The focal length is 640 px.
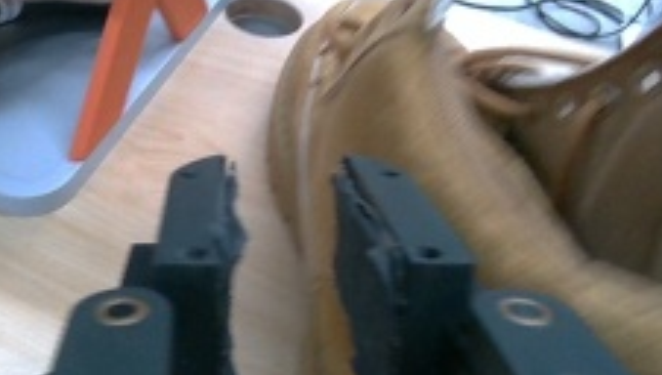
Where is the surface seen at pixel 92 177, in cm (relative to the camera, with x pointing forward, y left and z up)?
(27.8, 10.9, 0.5)

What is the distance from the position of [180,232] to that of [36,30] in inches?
11.83

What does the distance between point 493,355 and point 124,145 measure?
257 millimetres

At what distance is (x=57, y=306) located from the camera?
231 millimetres

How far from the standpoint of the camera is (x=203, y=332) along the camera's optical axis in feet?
0.255

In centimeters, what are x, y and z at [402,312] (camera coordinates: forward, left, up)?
(7.8, -0.8, -1.5)

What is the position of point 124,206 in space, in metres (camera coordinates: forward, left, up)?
(0.271, 0.091, -0.009)

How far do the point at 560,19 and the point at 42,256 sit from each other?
183.8 centimetres

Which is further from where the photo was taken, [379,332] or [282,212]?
[282,212]

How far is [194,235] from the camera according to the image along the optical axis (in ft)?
0.268

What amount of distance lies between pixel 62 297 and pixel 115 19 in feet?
0.383

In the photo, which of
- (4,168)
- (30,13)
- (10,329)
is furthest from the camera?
(30,13)

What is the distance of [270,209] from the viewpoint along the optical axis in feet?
0.949

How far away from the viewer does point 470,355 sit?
0.075 meters

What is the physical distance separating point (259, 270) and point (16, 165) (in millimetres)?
115

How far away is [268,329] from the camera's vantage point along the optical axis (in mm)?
248

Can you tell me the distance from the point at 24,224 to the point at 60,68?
9.9 cm

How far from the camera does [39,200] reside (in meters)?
0.251

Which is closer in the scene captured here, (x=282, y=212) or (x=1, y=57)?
(x=282, y=212)

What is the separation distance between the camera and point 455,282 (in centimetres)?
7.7

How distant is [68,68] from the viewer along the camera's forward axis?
31.2 cm

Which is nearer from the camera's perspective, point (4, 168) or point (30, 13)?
point (4, 168)

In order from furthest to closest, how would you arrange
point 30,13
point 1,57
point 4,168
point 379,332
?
1. point 1,57
2. point 30,13
3. point 4,168
4. point 379,332
